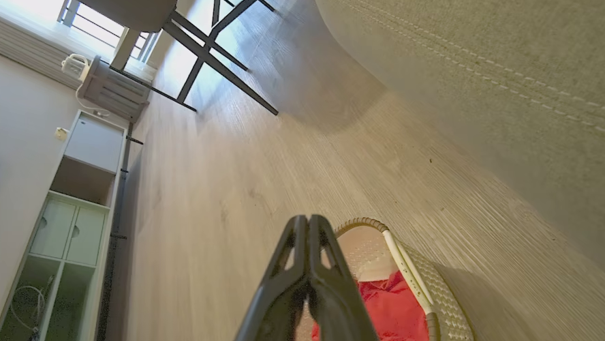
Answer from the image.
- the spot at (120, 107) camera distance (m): 3.01
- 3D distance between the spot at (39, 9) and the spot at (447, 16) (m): 3.80
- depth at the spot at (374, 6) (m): 0.31
